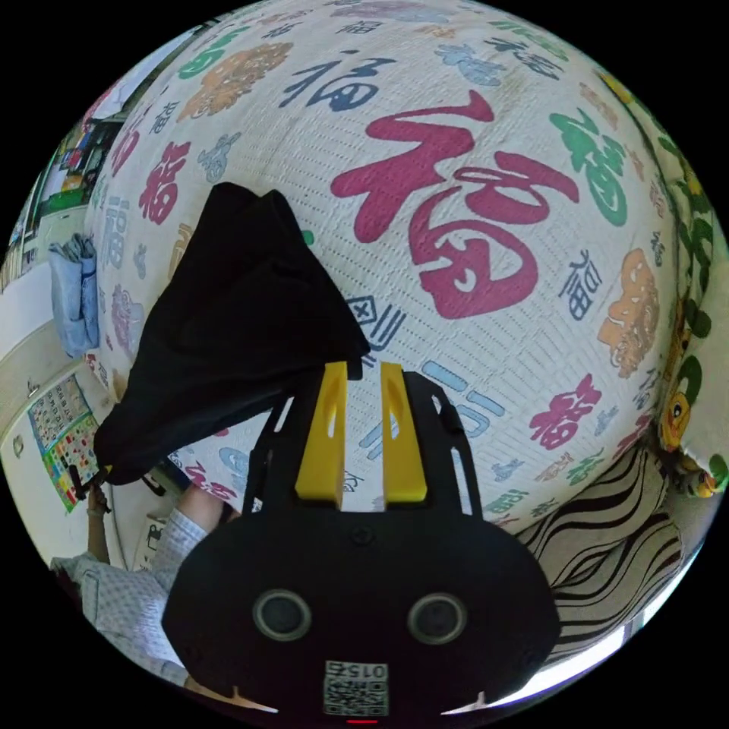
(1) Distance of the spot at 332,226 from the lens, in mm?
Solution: 132 mm
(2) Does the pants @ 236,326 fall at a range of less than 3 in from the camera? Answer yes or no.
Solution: no
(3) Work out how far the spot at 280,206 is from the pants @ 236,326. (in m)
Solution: 0.107 m
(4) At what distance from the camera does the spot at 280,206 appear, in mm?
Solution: 121 mm
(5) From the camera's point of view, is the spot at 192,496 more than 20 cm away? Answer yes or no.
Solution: yes
